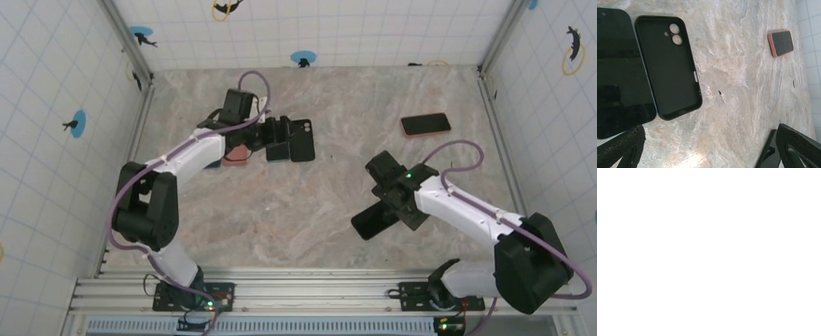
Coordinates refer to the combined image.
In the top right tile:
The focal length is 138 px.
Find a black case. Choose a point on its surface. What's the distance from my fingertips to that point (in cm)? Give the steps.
Where the fingertips would meet: pixel (710, 131), depth ≈ 9.6 cm
Black case: pixel (669, 67), depth ≈ 20.7 cm
Ahead = object depth - fingertip depth = 20.7 - 9.6 = 11.1 cm
Right of the fingertips ≈ -6.1 cm
Down from the fingertips ≈ -6.0 cm
Straight-line distance = √(ahead² + right² + down²) = √(11.1² + (-6.1)² + (-6.0)²) = 14.0 cm
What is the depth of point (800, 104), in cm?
50.7
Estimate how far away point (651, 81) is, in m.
0.185
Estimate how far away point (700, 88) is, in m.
0.241
